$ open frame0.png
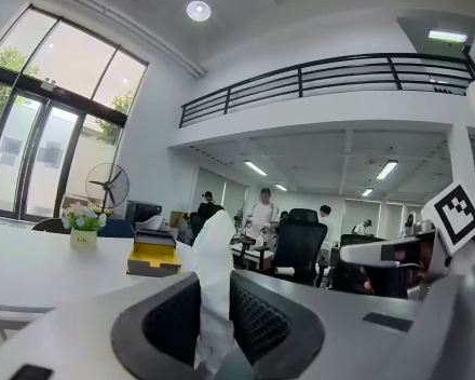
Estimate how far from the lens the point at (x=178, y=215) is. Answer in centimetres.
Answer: 432
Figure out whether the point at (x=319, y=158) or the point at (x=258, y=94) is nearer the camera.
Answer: point at (x=258, y=94)
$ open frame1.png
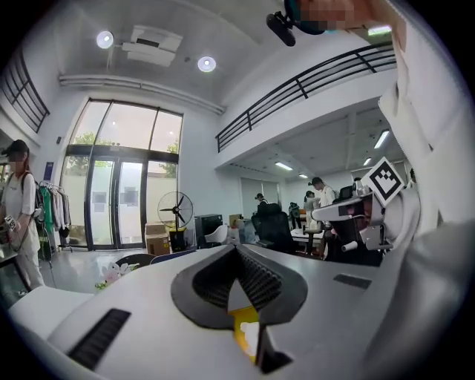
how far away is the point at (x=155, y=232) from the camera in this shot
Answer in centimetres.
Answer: 218
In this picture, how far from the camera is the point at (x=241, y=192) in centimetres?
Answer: 453
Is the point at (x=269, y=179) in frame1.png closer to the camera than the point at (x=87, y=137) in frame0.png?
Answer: No.
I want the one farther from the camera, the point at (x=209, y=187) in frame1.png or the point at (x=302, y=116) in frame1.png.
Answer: point at (x=209, y=187) in frame1.png
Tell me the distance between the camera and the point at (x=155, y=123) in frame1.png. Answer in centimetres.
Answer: 292
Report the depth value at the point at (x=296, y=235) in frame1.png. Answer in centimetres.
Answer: 173
